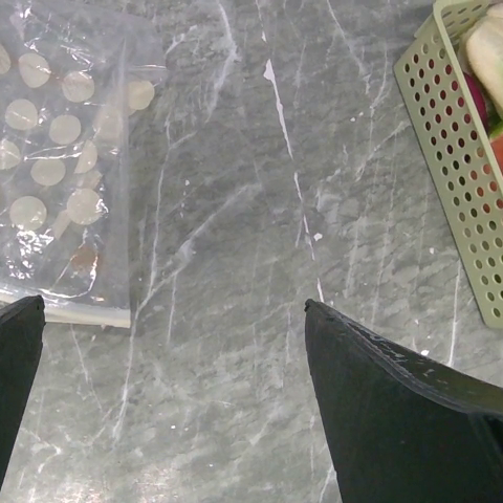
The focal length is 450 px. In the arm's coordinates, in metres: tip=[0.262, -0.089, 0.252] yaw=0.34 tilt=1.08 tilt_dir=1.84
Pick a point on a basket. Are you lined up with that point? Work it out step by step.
Basket: at (478, 206)
Going straight down, the gripper lands at: (148, 328)
Gap right in the image: about 0.275 m
Gap up in the image: about 0.103 m
Image right, in the arm's axes = (cos(yaw), sin(yaw)) = (cos(0.34), sin(0.34)) = (0.943, 0.333)
Image up, in the arm's axes = (-sin(yaw), cos(yaw)) = (-0.333, 0.943)
Move = gap right * image right + gap up * image up = 0.275 * (0.943, 0.333) + 0.103 * (-0.333, 0.943) = (0.225, 0.189) m
Target = tip + move = (0.262, -0.089) + (0.225, 0.189) = (0.487, 0.100) m
Length of the move = sqrt(0.225^2 + 0.189^2) = 0.294 m
Lined up (within 0.02 m)? 0.294 >= 0.02, so no
